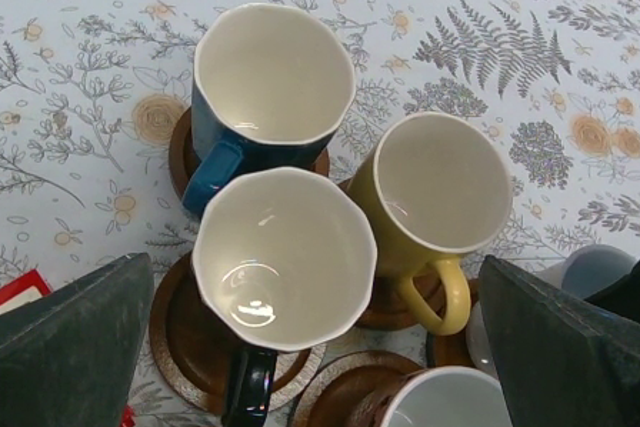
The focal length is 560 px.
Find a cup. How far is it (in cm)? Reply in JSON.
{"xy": [273, 74], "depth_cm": 31.3}
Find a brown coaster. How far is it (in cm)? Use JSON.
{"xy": [195, 346], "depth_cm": 33.1}
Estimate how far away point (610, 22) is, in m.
0.544
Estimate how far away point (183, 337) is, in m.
0.331
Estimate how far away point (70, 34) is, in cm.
38.9
